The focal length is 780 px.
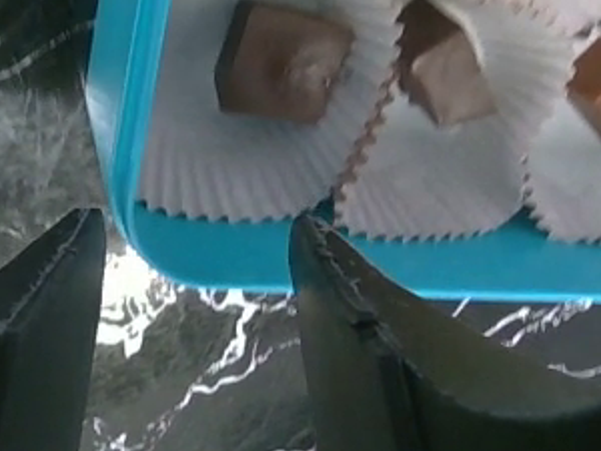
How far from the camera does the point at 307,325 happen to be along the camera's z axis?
0.14 metres

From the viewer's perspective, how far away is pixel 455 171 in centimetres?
21.2

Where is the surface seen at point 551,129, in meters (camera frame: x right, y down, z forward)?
(0.073, -0.029, 0.236)

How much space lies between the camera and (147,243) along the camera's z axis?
16.3 centimetres

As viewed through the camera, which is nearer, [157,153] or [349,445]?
[349,445]

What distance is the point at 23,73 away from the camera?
7.21 inches

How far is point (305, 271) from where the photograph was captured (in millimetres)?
138

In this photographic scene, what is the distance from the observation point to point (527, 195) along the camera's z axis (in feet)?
0.72

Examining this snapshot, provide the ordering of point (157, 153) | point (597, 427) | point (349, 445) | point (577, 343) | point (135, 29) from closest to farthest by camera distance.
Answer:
point (597, 427) < point (349, 445) < point (135, 29) < point (157, 153) < point (577, 343)

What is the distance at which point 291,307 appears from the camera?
0.818 feet

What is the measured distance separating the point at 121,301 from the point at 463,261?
0.10 m

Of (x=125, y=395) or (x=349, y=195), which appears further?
(x=125, y=395)

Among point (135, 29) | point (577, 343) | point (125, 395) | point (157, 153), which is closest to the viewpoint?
point (135, 29)

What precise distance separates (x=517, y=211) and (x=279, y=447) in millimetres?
117

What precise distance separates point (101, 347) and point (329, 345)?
0.449ft

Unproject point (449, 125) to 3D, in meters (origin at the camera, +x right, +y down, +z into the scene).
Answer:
(0.036, -0.025, 0.197)

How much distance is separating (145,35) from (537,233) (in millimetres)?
137

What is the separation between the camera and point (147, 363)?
243mm

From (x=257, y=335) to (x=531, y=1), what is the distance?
0.13 m

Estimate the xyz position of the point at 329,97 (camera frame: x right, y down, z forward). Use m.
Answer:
(0.007, -0.031, 0.190)

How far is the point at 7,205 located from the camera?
0.20 metres

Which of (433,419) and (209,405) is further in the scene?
(209,405)
